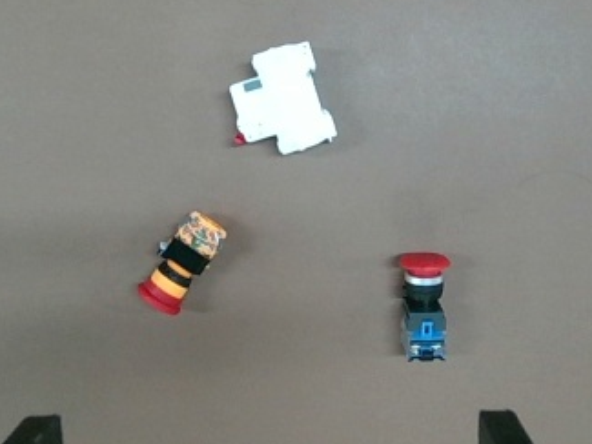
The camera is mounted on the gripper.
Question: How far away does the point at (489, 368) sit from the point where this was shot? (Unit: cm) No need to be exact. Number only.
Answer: 57

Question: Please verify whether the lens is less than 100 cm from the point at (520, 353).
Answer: yes

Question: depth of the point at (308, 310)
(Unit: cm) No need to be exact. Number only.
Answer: 57

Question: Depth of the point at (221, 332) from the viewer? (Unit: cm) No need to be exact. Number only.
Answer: 57

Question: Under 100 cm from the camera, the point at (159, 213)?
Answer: yes

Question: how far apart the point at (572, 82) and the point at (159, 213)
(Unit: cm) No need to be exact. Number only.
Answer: 34

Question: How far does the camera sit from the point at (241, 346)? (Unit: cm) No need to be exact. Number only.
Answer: 58

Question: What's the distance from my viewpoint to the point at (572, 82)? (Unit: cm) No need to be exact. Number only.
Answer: 54

